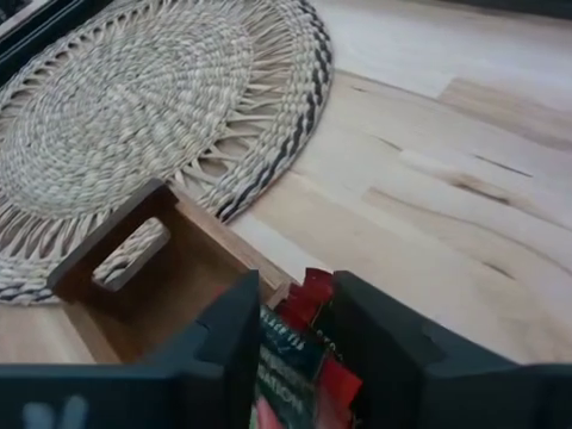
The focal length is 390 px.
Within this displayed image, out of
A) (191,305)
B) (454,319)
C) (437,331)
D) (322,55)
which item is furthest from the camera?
(322,55)

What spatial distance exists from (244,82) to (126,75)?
12.9 centimetres

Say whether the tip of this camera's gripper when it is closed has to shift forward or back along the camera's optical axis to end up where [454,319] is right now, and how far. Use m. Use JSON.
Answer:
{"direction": "forward", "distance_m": 0.067}

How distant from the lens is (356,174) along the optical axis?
234 mm

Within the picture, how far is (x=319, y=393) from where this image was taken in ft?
0.290

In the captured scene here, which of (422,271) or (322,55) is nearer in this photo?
(422,271)

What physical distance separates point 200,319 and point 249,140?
20.5 cm

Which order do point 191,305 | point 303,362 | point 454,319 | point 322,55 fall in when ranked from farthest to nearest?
1. point 322,55
2. point 191,305
3. point 454,319
4. point 303,362

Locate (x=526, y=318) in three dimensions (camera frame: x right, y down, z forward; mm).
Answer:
(102, 45, 171)

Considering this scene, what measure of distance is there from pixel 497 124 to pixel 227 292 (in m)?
0.207

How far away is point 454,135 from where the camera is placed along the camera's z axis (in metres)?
0.233

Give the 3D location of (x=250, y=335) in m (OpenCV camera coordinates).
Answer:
(-0.007, 0.025, 0.080)

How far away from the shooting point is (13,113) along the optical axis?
0.374m

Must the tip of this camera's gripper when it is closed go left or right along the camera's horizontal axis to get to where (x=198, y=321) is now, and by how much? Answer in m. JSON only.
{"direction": "left", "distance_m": 0.020}

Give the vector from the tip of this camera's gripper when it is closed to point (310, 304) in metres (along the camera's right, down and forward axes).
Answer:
(0.004, 0.009, 0.013)

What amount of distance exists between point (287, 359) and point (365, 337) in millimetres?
24

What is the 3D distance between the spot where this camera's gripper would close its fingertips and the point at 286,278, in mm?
44

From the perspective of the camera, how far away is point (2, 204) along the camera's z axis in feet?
0.975

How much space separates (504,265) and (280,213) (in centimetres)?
11.7

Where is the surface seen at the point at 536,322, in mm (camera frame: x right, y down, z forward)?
(106, 46, 169)

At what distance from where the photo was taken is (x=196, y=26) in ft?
1.213

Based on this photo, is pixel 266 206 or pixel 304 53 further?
pixel 304 53

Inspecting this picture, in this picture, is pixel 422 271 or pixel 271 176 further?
pixel 271 176

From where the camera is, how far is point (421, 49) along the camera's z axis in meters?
0.280

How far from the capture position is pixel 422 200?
0.214 m

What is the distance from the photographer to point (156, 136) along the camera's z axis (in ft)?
0.957

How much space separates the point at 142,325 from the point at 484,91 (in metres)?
0.243
